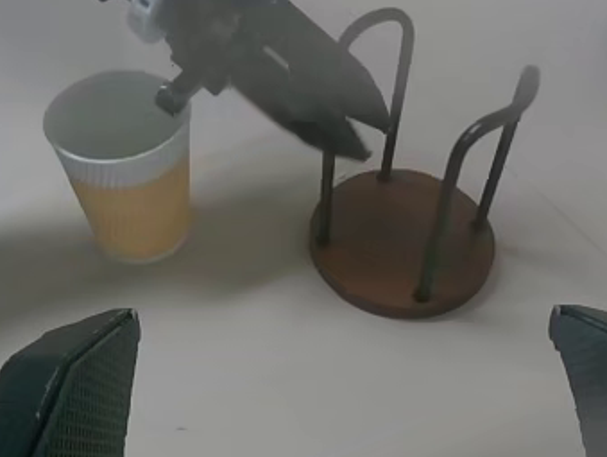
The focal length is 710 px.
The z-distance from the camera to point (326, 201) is 38.1 centimeters.
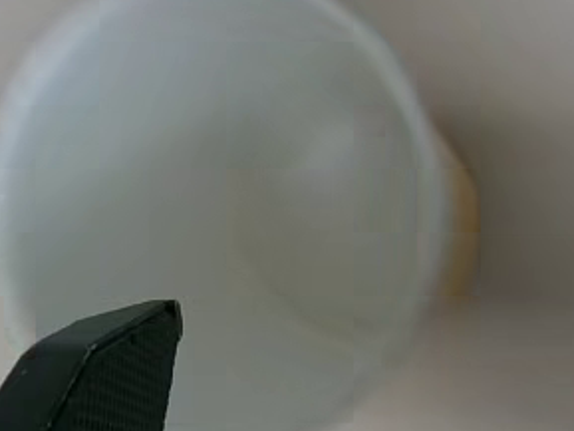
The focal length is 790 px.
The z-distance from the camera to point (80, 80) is 13.6 centimeters.
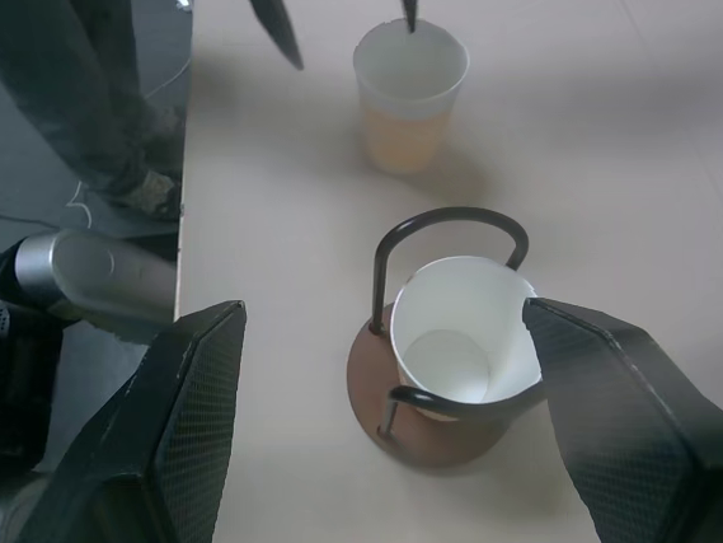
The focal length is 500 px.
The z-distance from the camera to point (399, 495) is 27.5 centimeters.
